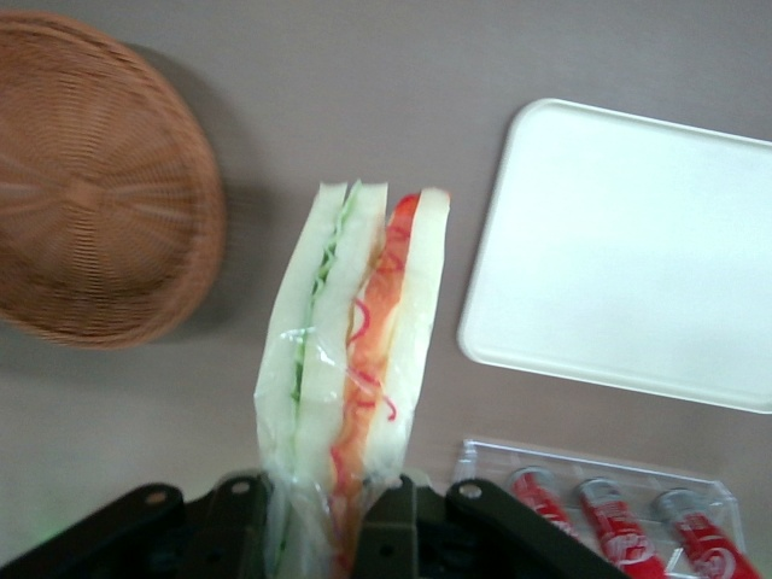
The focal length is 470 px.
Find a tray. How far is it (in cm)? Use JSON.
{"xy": [626, 255], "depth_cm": 46.1}
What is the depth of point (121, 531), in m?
0.10
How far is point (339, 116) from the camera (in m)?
0.43
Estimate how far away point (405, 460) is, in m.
0.56
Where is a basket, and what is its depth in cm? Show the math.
Position in the image: (91, 182)
Opposite edges: (113, 39), (113, 346)
Span in the image = 346 - 39 = 307 px
Physical span: about 27.5 cm
Distance from the camera = focal length * physical span / span in the image = 470 * 27.5 / 307 = 42.1 cm
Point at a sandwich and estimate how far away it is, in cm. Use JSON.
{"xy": [351, 361], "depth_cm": 13.4}
